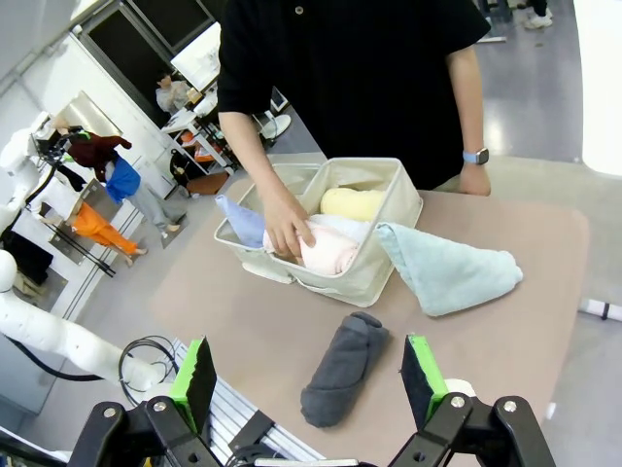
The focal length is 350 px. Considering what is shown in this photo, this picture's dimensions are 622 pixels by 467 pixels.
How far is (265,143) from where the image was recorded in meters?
3.444

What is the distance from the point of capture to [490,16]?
286.1 centimetres

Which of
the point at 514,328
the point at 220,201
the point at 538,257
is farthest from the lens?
the point at 220,201

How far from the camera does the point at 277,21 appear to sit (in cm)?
60.1

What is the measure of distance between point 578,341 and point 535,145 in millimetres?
1177

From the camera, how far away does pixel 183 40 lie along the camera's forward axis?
12.728 ft

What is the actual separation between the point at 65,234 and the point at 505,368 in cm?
437.7

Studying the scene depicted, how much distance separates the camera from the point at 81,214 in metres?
3.138

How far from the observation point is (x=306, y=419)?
21.75 inches

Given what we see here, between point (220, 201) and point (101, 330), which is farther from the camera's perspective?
point (101, 330)

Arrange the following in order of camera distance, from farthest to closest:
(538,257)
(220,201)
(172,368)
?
(172,368), (220,201), (538,257)

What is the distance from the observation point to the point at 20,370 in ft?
9.670

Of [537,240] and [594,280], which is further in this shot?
[594,280]

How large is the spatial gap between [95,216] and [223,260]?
2.994 m

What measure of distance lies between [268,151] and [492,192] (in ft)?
7.457

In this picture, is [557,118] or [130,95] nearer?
[557,118]

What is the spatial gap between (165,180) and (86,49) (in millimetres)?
1990

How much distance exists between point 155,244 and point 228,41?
10.939 ft

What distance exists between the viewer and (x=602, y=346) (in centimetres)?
101.5

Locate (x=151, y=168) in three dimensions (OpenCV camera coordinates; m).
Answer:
(-1.975, -0.886, 4.011)

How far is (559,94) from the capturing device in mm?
1838

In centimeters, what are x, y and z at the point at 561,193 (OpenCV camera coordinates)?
(127.4, -24.2, 148.2)

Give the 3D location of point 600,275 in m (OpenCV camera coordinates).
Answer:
(1.244, 0.151, 1.158)
